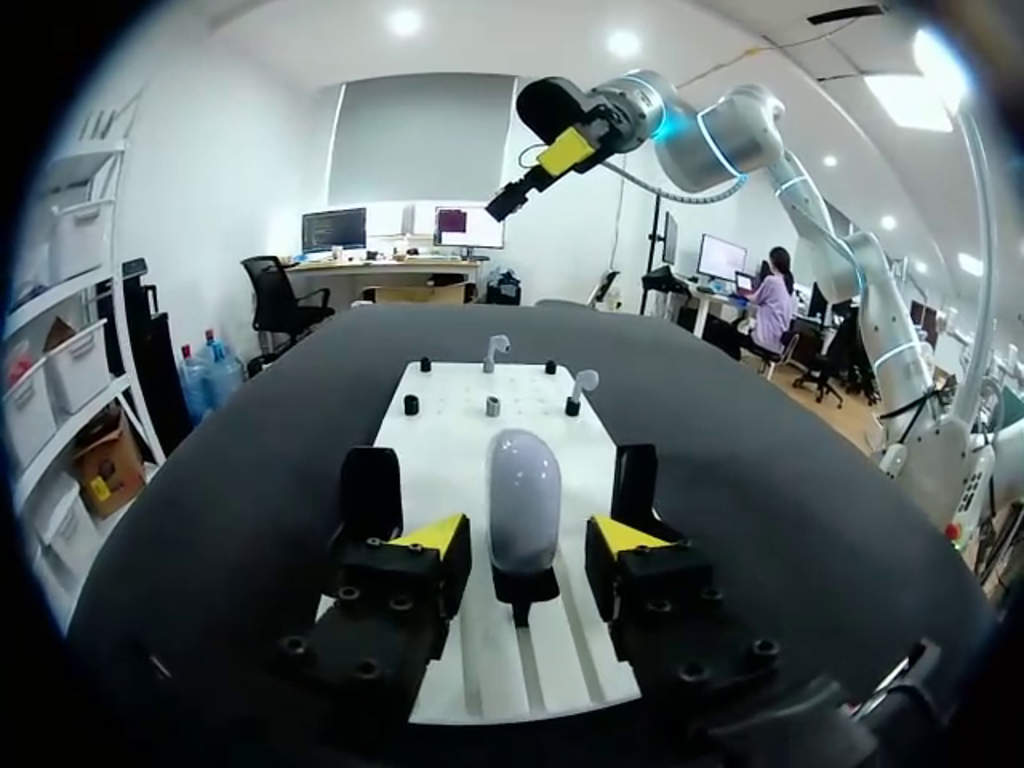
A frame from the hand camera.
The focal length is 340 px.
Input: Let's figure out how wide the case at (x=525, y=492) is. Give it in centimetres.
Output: 2.2 cm
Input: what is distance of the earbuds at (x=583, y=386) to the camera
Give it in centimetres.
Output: 25.0 cm
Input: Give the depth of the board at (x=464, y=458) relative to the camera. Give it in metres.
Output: 0.198 m
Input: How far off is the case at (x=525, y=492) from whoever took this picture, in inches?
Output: 3.9 in
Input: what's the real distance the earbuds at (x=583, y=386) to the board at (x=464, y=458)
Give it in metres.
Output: 0.105 m
